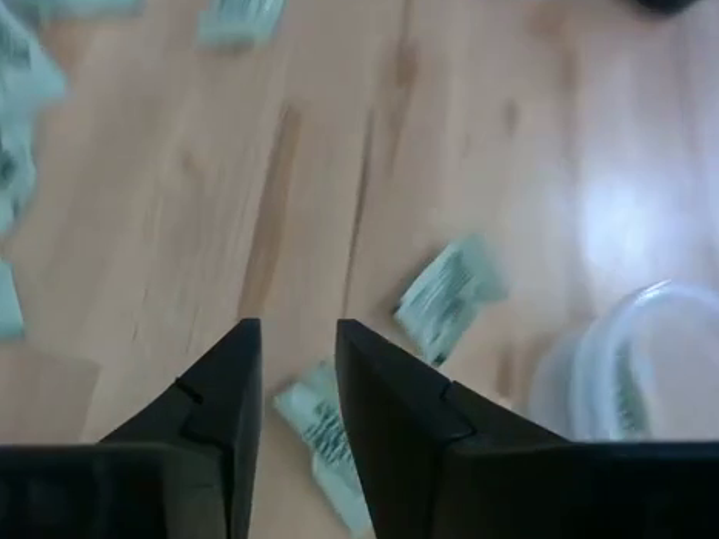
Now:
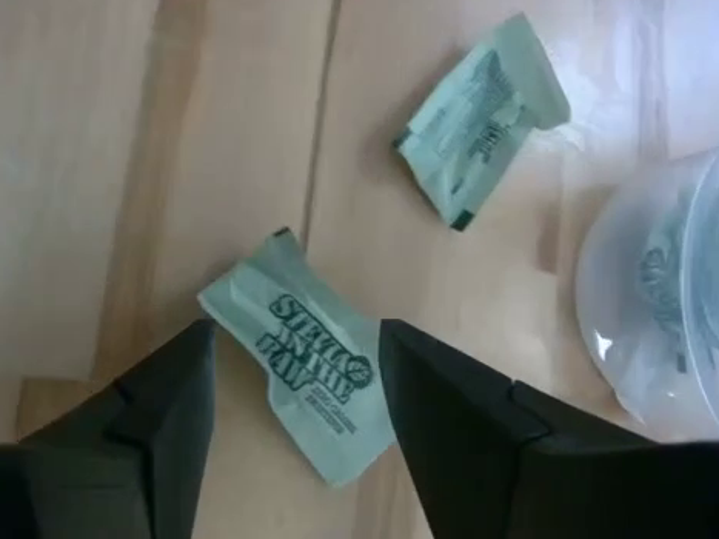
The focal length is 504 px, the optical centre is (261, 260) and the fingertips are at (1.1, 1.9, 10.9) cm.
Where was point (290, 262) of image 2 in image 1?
[327, 382]
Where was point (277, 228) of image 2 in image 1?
[319, 361]
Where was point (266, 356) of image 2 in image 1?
[311, 442]
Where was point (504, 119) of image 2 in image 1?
[464, 296]
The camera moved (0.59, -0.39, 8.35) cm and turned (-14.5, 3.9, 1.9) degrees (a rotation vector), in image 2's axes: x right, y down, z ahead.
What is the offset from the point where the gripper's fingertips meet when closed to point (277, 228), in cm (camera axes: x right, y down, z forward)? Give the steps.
In image 1: (319, 361)
Lens distortion: small
With the camera's turn undone = (319, 361) rotated by (14.5, -3.9, -1.9) degrees = (285, 231)
Parallax in x = 285 - 277 = 8 px, too small to triangulate
Depth by eye ≈ 12.1 cm
Right of the camera = (x - centre x) * depth / focal length = (277 - 261) * 12.1 / 504 = 0.4 cm
Down from the camera = (y - centre y) * depth / focal length = (228 - 260) * 12.1 / 504 = -0.8 cm
Offset = (right, down, depth) - fingertips = (0.4, -0.8, 12.1) - (1.1, 1.9, 10.9) = (-0.7, -2.7, 1.2) cm
Between the fingers? no
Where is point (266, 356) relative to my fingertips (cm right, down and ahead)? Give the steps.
In image 1: (311, 442)
Lens distortion: small
With the camera's turn undone = (311, 442) rotated by (14.5, -3.9, -1.9) degrees = (278, 306)
Parallax in y = 306 - 356 = -50 px
Pixels from centre = 306 - 260 = 46 px
Depth = (focal length * move down - pixels from centre * move ahead) / parallax = (504 * (-0.39) - 46 * 8.35) / (-50) = (-196.56 - 384.1) / (-50) = -580.66 / (-50) = 11.6 cm
Right of the camera = (x - centre x) * depth / focal length = (266 - 261) * 11.6 / 504 = 0.1 cm
Down from the camera = (y - centre y) * depth / focal length = (356 - 260) * 11.6 / 504 = 2.2 cm
Offset = (right, down, depth) - fingertips = (0.1, 2.2, 11.6) - (1.1, 1.9, 10.9) = (-1.0, 0.3, 0.7) cm
Between the fingers? maybe
